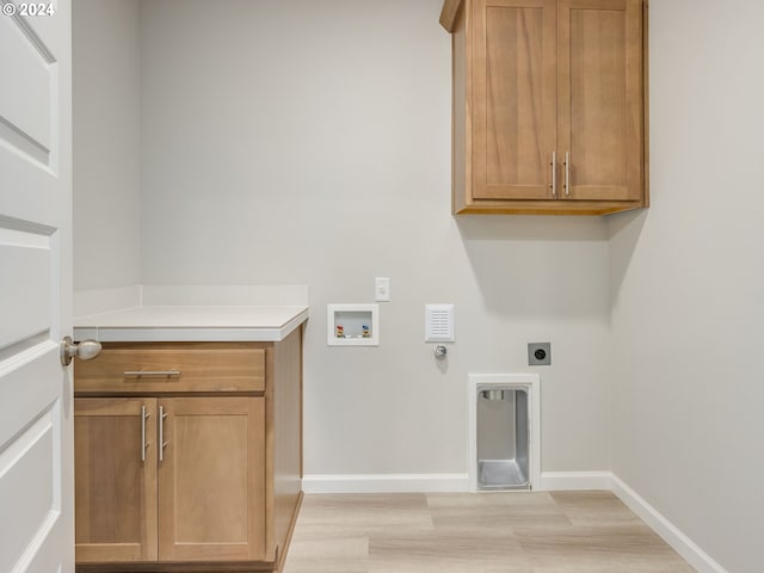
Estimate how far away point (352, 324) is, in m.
2.35
